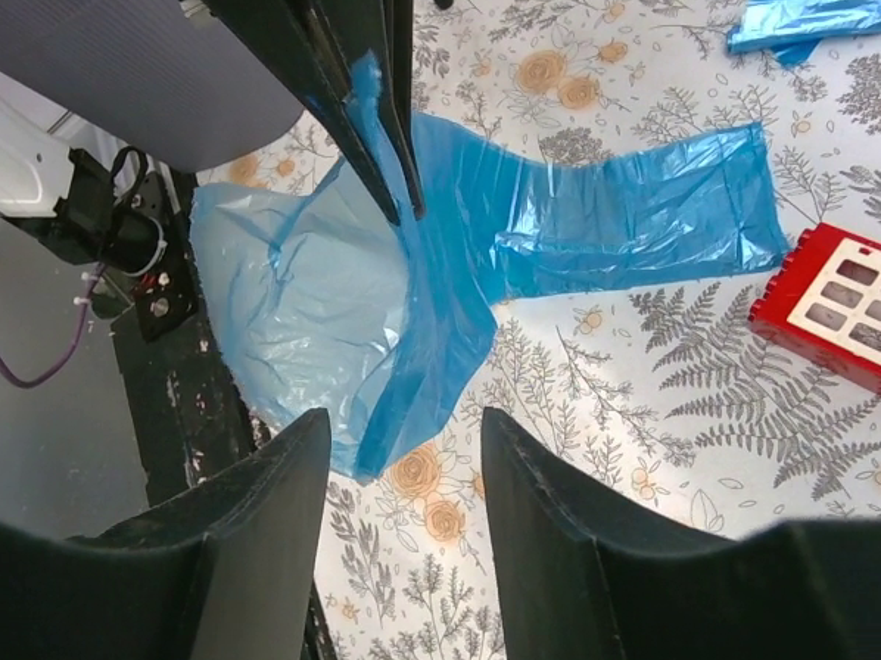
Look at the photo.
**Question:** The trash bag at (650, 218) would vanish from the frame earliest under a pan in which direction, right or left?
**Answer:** left

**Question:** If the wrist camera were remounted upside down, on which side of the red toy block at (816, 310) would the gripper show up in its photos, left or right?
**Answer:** right

